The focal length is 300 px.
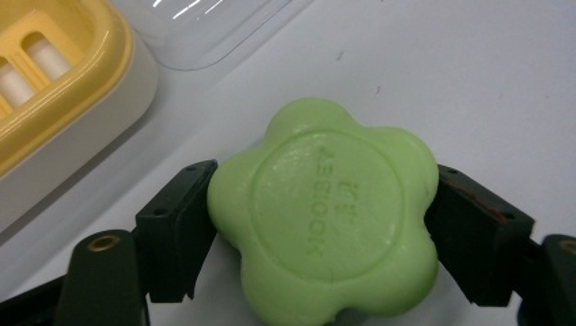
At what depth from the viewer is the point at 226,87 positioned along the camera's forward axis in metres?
0.17

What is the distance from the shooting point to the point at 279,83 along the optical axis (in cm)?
16.7
